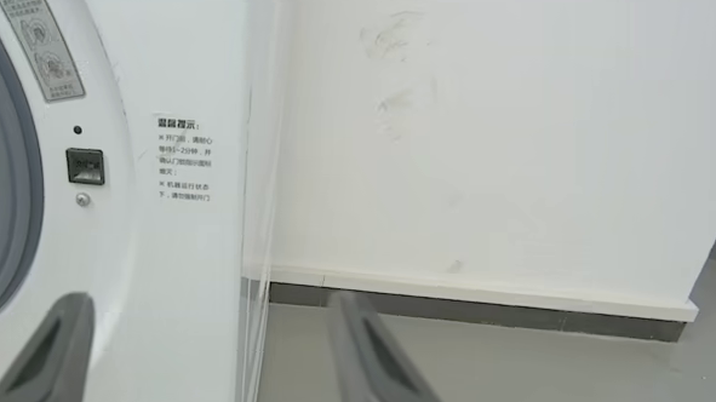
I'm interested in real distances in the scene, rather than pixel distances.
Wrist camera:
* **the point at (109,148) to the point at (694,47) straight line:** 83 centimeters
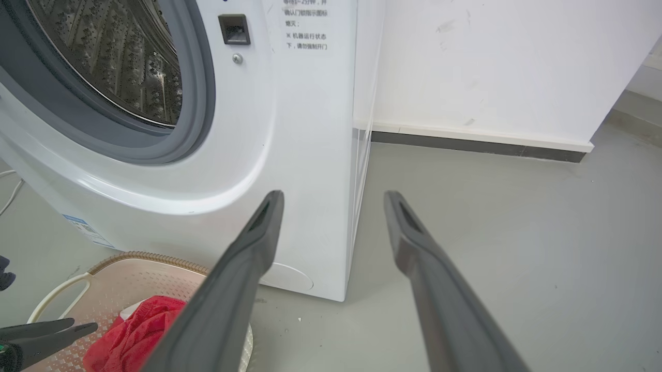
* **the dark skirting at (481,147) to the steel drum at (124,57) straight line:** 99 centimeters
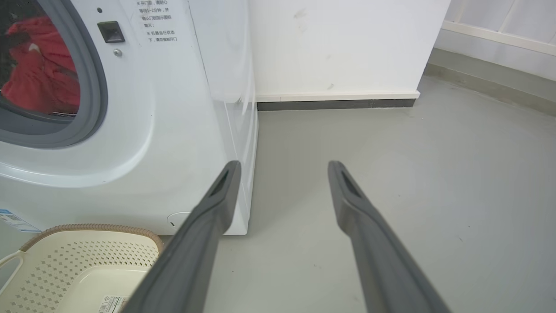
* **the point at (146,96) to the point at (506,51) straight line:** 166 centimeters
